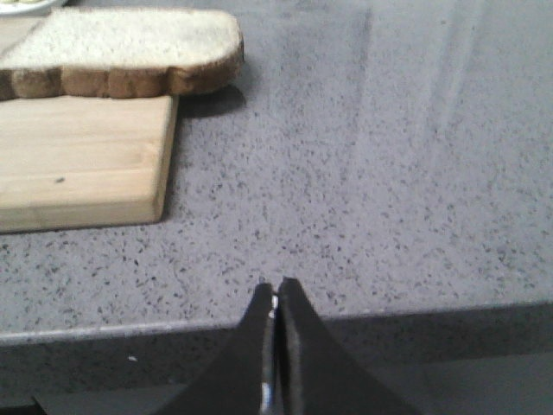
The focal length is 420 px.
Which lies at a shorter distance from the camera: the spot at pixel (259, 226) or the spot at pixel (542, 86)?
the spot at pixel (259, 226)

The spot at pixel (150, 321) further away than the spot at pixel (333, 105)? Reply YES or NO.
NO

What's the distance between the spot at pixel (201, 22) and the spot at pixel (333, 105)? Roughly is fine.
109mm

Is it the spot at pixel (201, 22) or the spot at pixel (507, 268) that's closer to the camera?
the spot at pixel (507, 268)

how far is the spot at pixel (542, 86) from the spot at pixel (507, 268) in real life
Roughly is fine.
189mm

